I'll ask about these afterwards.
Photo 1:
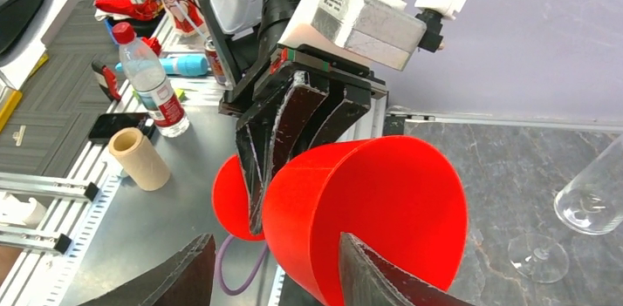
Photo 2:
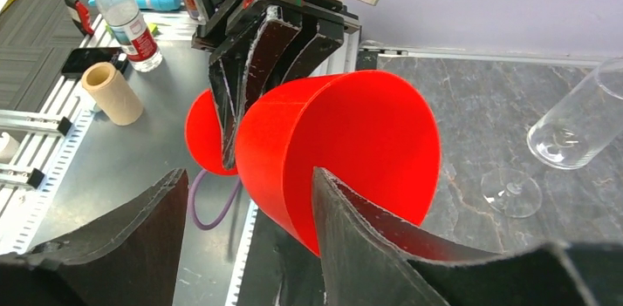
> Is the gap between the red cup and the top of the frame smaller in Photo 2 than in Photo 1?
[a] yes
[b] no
[a] yes
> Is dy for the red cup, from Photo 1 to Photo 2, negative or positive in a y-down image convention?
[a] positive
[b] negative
[b] negative
